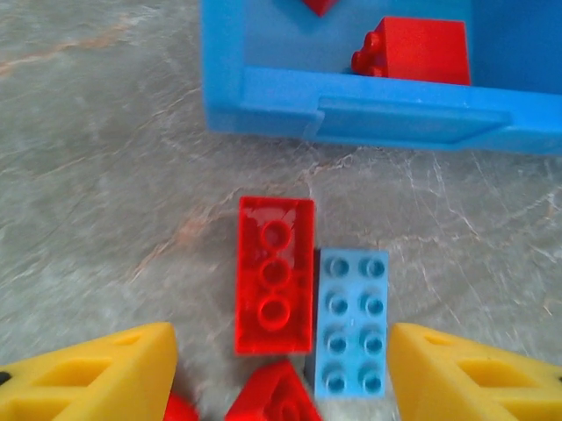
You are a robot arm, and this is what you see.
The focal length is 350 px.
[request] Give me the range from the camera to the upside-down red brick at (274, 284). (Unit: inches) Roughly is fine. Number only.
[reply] 6
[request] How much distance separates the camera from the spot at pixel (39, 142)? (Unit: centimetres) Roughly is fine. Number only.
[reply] 15
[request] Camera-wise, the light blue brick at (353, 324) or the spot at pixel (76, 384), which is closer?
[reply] spot at pixel (76, 384)
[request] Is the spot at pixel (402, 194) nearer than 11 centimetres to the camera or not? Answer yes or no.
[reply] no
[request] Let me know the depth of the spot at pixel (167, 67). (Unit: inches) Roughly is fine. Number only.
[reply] 7
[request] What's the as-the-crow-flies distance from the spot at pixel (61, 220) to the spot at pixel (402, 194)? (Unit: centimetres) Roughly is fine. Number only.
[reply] 16
